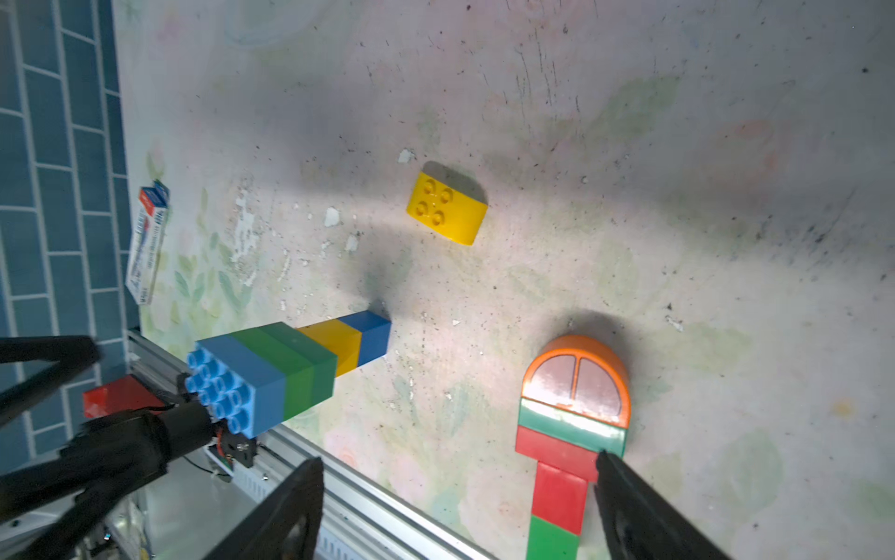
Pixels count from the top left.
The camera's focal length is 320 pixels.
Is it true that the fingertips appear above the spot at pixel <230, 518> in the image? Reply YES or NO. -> YES
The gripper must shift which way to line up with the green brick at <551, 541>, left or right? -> right
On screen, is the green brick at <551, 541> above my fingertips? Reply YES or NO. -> NO
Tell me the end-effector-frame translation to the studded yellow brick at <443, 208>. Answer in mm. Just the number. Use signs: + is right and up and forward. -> [-8, 34, 169]
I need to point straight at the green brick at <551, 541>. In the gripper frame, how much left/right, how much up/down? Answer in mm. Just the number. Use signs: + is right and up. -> [65, -143]
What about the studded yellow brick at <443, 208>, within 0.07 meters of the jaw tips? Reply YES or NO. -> NO
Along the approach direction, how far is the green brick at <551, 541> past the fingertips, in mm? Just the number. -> 55
